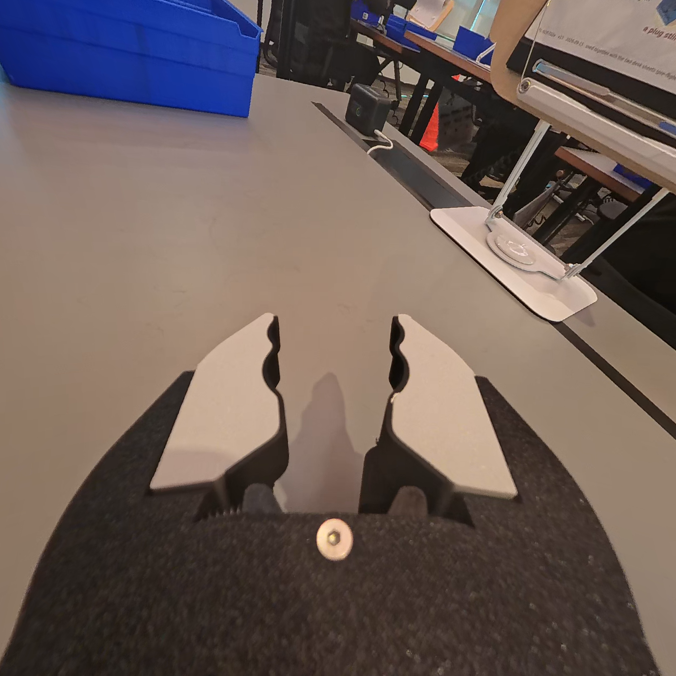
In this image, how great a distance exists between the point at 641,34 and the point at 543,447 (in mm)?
401

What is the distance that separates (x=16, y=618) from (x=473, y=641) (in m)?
0.163

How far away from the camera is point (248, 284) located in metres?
0.239

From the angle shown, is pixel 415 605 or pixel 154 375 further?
pixel 154 375

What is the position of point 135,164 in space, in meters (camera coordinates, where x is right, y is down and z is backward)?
(-0.206, -0.177, -0.296)

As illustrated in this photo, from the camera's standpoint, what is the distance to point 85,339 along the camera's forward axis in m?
0.174

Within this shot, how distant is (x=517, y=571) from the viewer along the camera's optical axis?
0.151ft

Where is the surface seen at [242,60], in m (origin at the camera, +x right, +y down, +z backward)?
(-0.128, -0.369, -0.386)

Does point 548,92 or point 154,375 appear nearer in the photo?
point 154,375

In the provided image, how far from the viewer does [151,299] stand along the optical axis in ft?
0.669

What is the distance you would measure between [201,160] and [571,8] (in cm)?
40.2

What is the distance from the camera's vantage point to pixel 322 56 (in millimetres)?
1969

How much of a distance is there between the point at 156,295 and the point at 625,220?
119.5 centimetres

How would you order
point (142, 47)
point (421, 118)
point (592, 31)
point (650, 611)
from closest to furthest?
point (650, 611) → point (592, 31) → point (142, 47) → point (421, 118)

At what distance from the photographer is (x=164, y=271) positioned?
0.732ft

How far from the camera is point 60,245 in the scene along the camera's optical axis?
209 millimetres

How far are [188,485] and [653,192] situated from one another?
4.115 ft

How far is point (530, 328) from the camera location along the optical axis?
31.7 centimetres

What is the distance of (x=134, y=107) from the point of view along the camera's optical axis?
0.369 meters

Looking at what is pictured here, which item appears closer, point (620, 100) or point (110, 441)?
point (110, 441)

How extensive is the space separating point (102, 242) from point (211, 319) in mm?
109

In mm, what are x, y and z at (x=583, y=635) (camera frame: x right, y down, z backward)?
(34, 41, -40)

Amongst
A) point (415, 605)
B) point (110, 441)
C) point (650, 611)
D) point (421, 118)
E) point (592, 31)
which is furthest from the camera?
point (421, 118)
